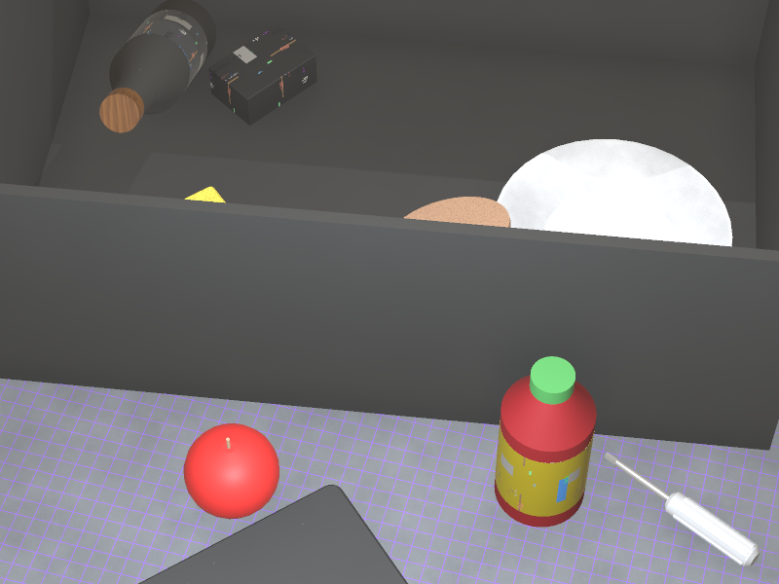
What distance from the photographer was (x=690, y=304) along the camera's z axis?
125.2cm

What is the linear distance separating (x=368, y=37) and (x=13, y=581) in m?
0.587

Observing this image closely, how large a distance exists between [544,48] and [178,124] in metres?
0.324

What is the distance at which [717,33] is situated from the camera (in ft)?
5.212

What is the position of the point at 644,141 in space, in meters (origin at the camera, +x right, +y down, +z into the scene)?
(0.212, -0.125, 1.561)

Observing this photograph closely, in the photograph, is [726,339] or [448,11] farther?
[448,11]

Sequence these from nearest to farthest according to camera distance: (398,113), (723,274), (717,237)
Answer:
(723,274)
(717,237)
(398,113)

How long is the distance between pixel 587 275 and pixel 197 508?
335 millimetres

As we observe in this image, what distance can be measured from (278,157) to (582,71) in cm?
27.6

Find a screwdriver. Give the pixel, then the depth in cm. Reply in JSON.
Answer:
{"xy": [699, 521], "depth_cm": 132.3}

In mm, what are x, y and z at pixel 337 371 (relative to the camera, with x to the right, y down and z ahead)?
(-38, 58, 1361)

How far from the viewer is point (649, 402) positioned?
1.348 m

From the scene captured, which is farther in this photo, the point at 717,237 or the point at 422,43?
the point at 422,43

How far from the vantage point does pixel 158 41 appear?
1469 millimetres

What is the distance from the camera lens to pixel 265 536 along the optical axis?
132.1cm

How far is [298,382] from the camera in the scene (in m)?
1.378

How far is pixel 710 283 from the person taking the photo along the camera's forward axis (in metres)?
1.233

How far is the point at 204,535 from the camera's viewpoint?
52.58 inches
